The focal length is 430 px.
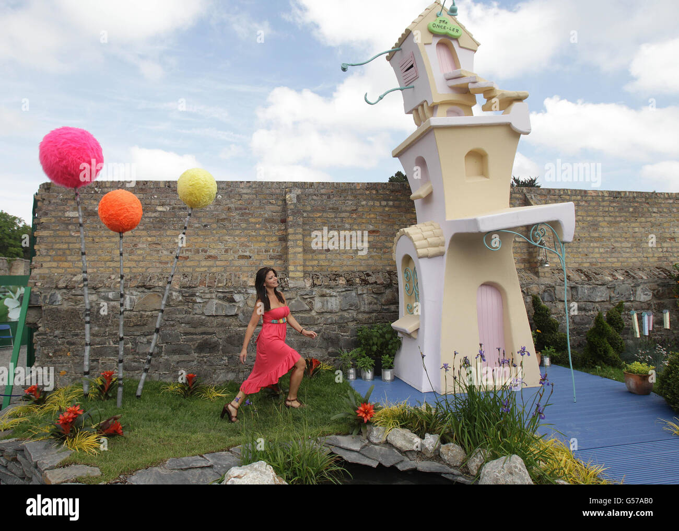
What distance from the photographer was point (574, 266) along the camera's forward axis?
29.0 ft

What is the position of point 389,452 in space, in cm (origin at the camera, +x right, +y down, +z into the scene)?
(47, 176, 402)

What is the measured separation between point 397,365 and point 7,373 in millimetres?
6382

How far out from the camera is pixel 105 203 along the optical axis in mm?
5348

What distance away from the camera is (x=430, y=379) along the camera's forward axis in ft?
20.0

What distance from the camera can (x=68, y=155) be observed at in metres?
5.14

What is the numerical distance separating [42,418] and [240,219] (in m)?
3.91

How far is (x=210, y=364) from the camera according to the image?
6875 mm

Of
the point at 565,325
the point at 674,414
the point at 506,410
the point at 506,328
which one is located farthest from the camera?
the point at 565,325

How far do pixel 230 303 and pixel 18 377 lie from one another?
3.37 meters

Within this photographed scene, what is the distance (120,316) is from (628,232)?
384 inches

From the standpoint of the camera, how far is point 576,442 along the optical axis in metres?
4.35

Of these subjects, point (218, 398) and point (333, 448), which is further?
point (218, 398)

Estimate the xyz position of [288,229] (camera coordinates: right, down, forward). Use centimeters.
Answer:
(-86, -61, 725)

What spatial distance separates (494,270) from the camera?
6203 mm

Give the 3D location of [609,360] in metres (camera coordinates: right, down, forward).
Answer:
(4.82, 1.69, 7.62)

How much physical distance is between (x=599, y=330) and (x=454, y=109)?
4.81 meters

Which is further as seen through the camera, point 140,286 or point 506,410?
point 140,286

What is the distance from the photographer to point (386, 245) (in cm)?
780

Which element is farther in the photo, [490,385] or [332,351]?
[332,351]

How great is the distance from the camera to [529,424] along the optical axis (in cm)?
385

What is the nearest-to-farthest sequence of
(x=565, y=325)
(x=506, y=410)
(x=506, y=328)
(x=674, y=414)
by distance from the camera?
(x=506, y=410) → (x=674, y=414) → (x=506, y=328) → (x=565, y=325)
